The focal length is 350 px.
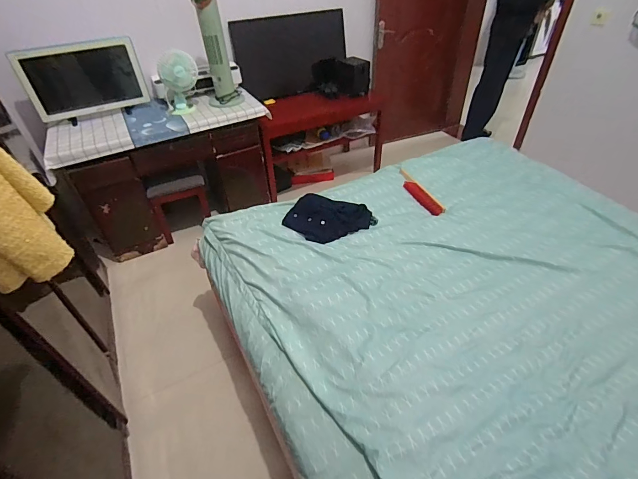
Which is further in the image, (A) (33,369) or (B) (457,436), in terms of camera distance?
(A) (33,369)

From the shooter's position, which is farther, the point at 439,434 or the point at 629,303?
the point at 629,303

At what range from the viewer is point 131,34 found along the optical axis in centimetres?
218.9

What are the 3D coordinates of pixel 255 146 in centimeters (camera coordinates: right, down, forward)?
(-39.5, -58.3, 219.5)

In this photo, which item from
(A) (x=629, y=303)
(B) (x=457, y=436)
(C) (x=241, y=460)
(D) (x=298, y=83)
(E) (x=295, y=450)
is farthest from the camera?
(D) (x=298, y=83)

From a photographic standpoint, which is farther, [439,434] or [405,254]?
[405,254]

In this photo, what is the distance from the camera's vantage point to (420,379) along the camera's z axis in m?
0.995

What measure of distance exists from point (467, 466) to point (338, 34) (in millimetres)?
2627

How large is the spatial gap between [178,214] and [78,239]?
55.2cm

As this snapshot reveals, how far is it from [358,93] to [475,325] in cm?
187.2

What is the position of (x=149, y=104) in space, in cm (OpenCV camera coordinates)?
(-102.6, -81.5, 213.2)

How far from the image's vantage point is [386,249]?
1434mm

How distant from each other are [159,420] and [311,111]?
6.158 feet

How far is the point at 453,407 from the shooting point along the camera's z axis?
3.080 feet

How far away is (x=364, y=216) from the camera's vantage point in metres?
1.539

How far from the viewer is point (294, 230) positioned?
153.3 cm

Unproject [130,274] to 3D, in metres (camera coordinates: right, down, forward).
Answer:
(-1.134, 0.208, 2.123)

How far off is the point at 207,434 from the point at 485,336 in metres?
1.130

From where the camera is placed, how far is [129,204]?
6.774ft

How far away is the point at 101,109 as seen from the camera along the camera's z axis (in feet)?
6.851

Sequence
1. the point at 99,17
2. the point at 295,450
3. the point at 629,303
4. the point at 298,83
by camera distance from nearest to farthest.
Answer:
the point at 295,450 → the point at 629,303 → the point at 99,17 → the point at 298,83

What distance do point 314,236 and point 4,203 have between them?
3.246 feet

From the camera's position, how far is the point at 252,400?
1.500 meters
